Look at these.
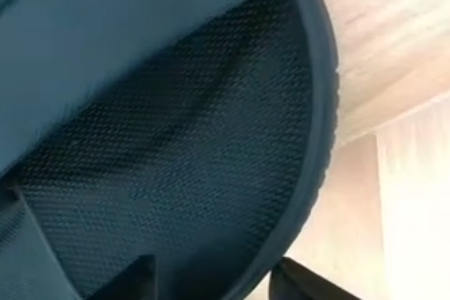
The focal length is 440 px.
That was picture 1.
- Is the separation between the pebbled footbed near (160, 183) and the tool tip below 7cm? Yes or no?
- yes
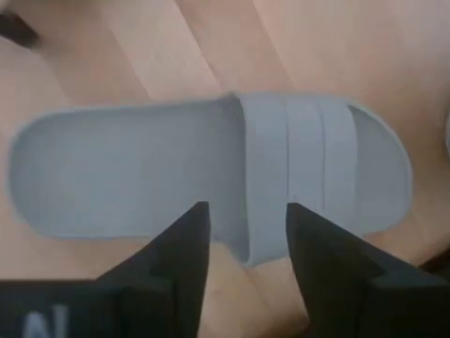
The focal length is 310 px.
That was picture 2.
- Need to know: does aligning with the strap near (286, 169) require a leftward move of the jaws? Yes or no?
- no
